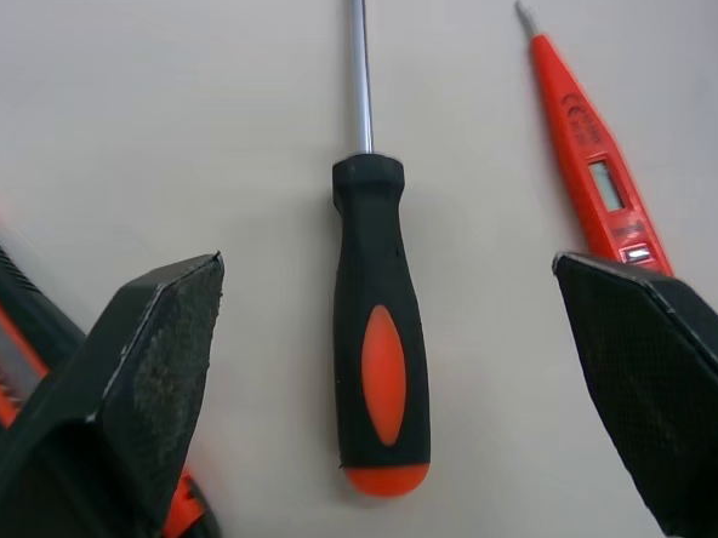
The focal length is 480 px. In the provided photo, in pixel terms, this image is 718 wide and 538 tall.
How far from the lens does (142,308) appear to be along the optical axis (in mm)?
66

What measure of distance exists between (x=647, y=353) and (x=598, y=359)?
14mm

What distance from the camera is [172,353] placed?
7.2cm

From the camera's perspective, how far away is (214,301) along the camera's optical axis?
9.4 cm

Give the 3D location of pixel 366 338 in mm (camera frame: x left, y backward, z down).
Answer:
(-2, -132, 19)

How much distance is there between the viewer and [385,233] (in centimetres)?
14.4

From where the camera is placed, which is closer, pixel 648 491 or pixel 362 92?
pixel 648 491

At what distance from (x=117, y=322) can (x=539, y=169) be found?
5.78 inches

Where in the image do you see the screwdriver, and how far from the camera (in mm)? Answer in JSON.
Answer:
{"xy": [382, 349], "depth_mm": 131}

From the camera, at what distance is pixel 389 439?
0.409 feet

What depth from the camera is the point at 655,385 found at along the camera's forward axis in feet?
0.217

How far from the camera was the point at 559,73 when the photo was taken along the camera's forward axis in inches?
6.89

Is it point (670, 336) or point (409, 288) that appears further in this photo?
point (409, 288)

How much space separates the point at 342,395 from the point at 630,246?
0.339ft

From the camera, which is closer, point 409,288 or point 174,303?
point 174,303

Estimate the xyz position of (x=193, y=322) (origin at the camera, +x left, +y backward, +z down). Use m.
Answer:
(0.028, -0.081, 0.009)

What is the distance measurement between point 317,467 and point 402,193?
89 millimetres

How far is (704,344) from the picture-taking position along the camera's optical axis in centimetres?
5.9
